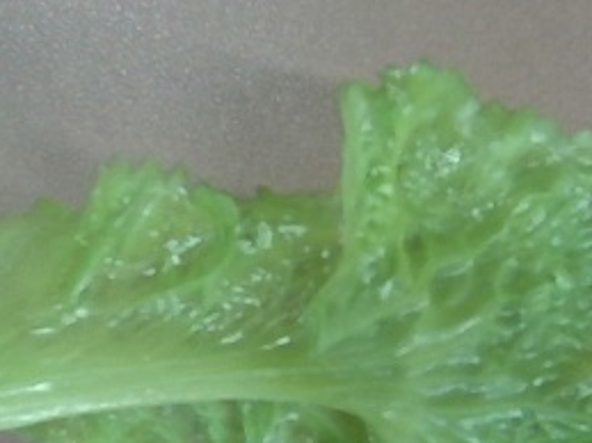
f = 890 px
Q: Pixel (x=202, y=92) is how far from the camera in centimetres? Tell me briefly.
A: The image puts pixel (x=202, y=92) at a depth of 18.8 cm.
Q: Depth reading at pixel (x=90, y=42) in centimetres? Answer in a sentence.
A: As far as I can tell, pixel (x=90, y=42) is 19.0 cm from the camera.
Q: How far is pixel (x=131, y=65) from where the picture was taken in centimetres? Tell me briefly.
A: In camera coordinates, pixel (x=131, y=65) has a depth of 18.9 cm.
Q: In this picture, how far from the camera is pixel (x=72, y=92) in centimetres? Tell me briefly.
A: Pixel (x=72, y=92) is at a depth of 19.1 cm.
